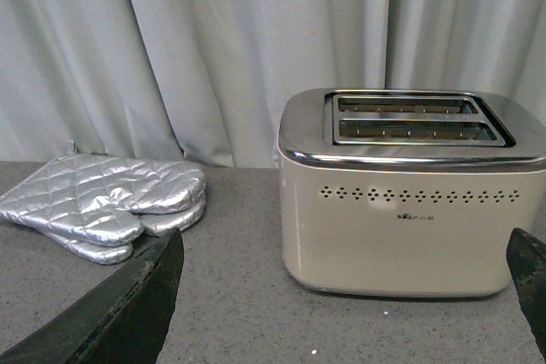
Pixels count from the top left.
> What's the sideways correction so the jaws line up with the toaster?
right by 0.077 metres
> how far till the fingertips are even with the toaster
roughly 0.191 metres
